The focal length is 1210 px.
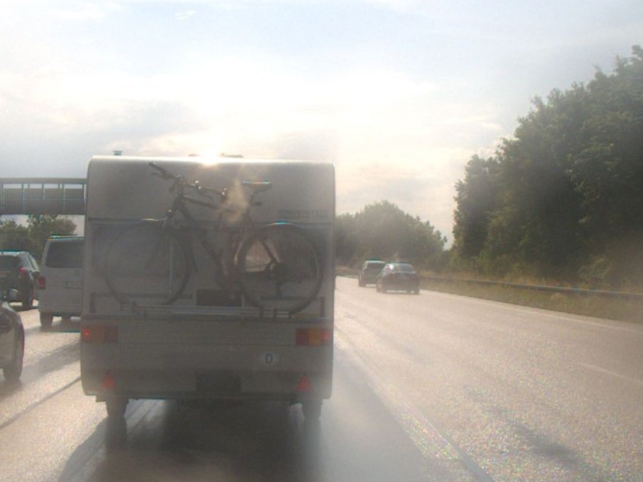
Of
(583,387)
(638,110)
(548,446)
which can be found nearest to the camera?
(548,446)

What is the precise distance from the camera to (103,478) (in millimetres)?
8500

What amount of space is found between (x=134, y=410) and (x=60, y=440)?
2.24 ft

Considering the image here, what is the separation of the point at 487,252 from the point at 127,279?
209 feet

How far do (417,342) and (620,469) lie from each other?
1439cm

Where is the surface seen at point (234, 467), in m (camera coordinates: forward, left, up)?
(9.58, 0.69, -1.71)

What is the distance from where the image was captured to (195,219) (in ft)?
32.6

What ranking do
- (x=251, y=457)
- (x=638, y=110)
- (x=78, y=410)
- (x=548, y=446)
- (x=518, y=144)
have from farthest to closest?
(x=518, y=144), (x=638, y=110), (x=78, y=410), (x=548, y=446), (x=251, y=457)

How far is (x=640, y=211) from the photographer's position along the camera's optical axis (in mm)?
45769

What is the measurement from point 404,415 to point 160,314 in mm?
3484

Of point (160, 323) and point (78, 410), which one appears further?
point (78, 410)

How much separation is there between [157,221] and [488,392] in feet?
20.1

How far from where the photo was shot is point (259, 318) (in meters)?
9.70

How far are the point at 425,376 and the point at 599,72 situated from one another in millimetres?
33301

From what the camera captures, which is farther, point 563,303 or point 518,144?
point 518,144

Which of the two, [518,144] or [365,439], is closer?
[365,439]

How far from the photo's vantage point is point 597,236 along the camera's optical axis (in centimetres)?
5376

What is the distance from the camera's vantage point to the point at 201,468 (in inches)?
388

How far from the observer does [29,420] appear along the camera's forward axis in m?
11.5

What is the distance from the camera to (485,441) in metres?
10.6

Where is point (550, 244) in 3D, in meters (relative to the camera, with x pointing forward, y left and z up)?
(58.85, -11.07, -0.17)

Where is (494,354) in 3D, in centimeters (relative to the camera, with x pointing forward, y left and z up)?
(2066, -294, -185)

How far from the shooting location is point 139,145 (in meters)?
10.1
